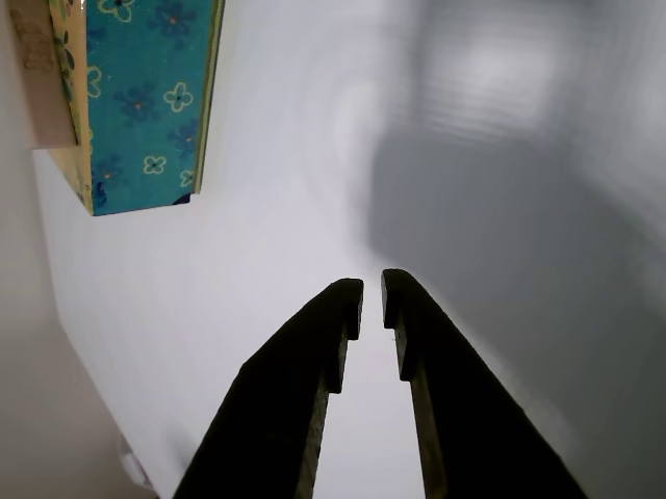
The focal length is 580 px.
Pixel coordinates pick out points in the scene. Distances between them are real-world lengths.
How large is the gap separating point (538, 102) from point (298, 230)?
10.4 cm

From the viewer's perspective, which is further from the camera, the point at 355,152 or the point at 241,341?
the point at 241,341

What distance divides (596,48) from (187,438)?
1.057 feet

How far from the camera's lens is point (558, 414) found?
0.143m

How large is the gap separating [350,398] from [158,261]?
0.150 meters

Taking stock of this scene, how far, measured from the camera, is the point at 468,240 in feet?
0.502

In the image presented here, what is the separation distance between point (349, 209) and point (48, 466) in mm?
724

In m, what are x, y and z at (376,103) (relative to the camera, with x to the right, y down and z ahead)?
(0.000, -0.041, 0.162)

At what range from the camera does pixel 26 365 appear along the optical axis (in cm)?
58.5

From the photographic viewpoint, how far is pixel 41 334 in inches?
23.47

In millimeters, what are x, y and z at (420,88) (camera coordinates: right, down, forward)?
(13, -43, 150)

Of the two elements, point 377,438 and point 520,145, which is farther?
point 377,438

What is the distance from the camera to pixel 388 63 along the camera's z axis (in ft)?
0.508

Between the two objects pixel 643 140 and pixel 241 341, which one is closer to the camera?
pixel 643 140

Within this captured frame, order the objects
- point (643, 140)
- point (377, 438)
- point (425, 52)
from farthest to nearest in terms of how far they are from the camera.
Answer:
point (377, 438) → point (425, 52) → point (643, 140)

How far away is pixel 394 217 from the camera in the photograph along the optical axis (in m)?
0.169

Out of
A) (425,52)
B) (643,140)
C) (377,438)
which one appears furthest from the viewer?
(377,438)

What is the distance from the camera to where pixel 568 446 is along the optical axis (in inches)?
5.56

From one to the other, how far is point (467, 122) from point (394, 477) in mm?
125

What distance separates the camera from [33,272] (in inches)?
22.52

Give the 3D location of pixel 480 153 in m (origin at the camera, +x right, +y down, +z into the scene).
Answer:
(0.027, -0.024, 0.144)

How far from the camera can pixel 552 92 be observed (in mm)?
124

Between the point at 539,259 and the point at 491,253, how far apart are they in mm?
14
